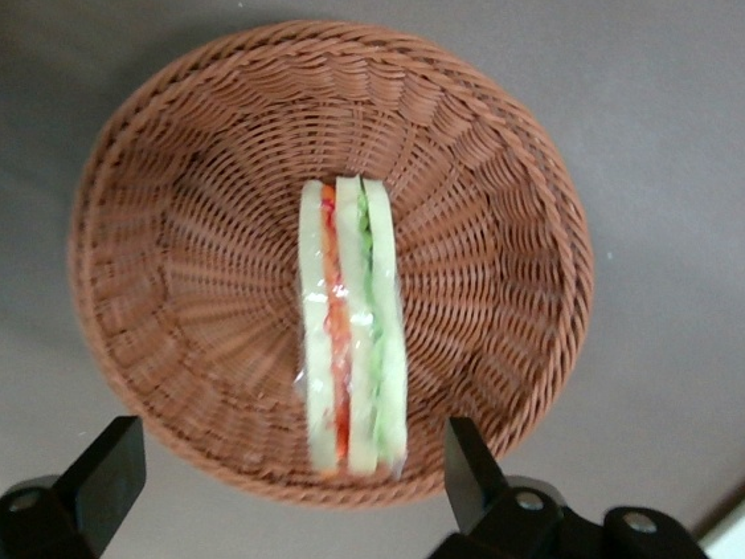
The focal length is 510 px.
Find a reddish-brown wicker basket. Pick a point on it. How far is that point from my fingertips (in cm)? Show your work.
Where the fingertips would meet: pixel (299, 424), depth ≈ 16.3 cm
Reddish-brown wicker basket: pixel (176, 254), depth ≈ 33.3 cm
Forward = object depth - fingertip depth = 33.3 - 16.3 = 17.0 cm
Right of the fingertips ≈ -9.2 cm
Down from the fingertips ≈ -5.6 cm
Distance = √(forward² + right² + down²) = √(17.0² + (-9.2)² + (-5.6)²) = 20.1 cm
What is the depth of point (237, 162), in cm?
30.8
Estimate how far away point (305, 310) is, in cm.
25.7
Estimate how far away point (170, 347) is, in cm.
34.6
